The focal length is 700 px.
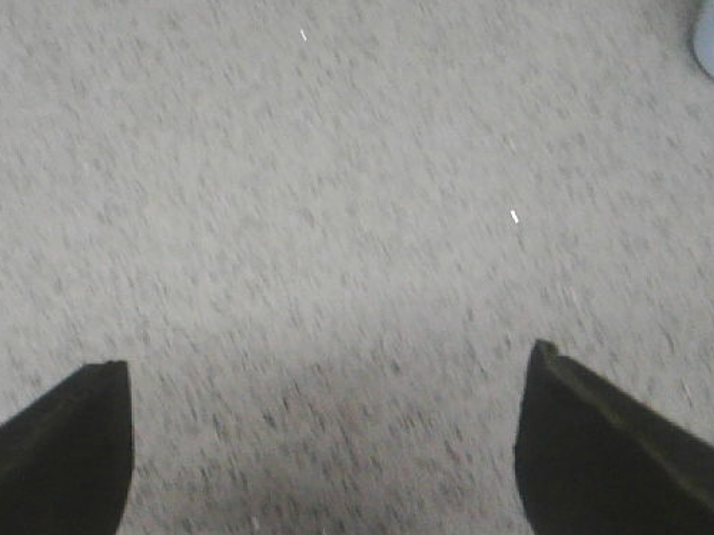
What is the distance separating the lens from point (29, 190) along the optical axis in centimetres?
32.3

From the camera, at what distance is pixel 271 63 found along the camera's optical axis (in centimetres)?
35.3

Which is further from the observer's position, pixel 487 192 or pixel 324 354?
pixel 487 192

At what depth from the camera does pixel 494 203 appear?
33.0cm

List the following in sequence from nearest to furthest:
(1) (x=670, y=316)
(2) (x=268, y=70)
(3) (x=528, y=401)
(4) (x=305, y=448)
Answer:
(3) (x=528, y=401) < (4) (x=305, y=448) < (1) (x=670, y=316) < (2) (x=268, y=70)

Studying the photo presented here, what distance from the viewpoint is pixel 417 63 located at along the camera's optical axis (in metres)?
0.357

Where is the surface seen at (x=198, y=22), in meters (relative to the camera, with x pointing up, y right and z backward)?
(0.129, -0.083, -0.361)

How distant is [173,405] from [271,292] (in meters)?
0.063

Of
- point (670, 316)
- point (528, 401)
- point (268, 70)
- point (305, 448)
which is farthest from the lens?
point (268, 70)

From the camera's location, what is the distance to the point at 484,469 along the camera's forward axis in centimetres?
28.8

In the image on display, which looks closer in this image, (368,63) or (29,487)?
(29,487)

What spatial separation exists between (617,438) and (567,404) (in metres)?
0.012

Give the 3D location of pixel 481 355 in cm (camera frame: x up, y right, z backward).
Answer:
(-3.7, 5.3, -30.4)

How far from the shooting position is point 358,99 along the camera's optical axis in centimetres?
34.8

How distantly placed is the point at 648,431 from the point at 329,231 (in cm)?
24.3

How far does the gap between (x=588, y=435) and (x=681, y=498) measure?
1.9cm

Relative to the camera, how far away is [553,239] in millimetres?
325

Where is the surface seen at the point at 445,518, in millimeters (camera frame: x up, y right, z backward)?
(-98, 34, -281)

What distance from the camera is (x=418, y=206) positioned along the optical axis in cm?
32.8

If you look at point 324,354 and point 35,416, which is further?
point 324,354

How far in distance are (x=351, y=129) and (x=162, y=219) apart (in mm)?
101

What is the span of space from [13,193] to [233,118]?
0.109 metres

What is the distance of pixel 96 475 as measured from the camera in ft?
0.322
